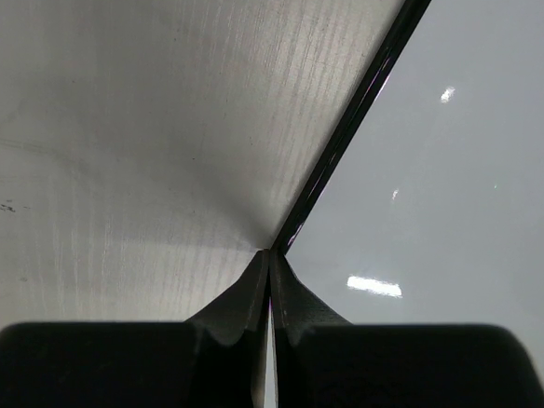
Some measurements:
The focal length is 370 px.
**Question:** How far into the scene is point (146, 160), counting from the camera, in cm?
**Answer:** Around 12.5 cm

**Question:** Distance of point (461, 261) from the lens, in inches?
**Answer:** Around 7.0 in

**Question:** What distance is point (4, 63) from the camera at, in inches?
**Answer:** Around 4.0 in

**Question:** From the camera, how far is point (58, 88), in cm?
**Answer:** Around 10.8 cm

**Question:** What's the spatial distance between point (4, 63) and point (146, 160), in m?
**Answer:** Around 0.046 m

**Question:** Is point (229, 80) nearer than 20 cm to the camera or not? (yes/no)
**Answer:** Yes

